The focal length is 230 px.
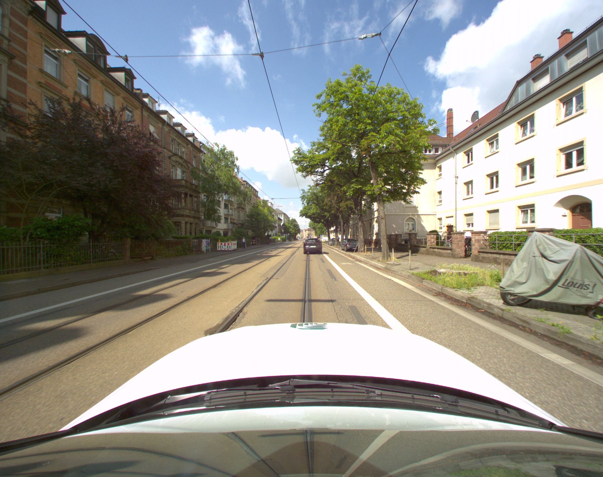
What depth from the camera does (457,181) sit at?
73.9 ft

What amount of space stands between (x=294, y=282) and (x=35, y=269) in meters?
11.3

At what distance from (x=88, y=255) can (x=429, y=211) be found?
29574 mm

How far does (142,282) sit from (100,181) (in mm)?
5533

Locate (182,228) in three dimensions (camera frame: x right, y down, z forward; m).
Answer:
(-15.02, -1.02, 27.37)

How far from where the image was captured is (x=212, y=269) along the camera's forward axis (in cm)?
1167

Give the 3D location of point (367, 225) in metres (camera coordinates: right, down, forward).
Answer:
(9.33, -1.75, 34.05)

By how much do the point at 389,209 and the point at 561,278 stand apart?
23.0 metres

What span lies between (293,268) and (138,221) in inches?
388

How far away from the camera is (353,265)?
42.4ft

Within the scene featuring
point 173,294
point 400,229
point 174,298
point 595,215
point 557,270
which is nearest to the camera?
point 557,270

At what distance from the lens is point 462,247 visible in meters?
13.5

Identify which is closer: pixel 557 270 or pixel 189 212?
pixel 557 270

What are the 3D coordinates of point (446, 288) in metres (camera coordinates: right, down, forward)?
(3.95, 1.41, 6.34)

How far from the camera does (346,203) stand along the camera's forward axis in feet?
95.2

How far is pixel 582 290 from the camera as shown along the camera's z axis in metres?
3.99

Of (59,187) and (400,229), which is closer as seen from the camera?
(59,187)

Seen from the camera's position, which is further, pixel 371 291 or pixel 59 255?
pixel 59 255

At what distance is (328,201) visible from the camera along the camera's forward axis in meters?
34.3

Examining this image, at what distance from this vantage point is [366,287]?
7021 mm

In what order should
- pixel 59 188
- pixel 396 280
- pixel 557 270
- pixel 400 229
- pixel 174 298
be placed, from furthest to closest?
pixel 400 229
pixel 59 188
pixel 396 280
pixel 174 298
pixel 557 270

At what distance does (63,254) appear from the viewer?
10375 millimetres

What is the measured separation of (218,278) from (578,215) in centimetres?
1985
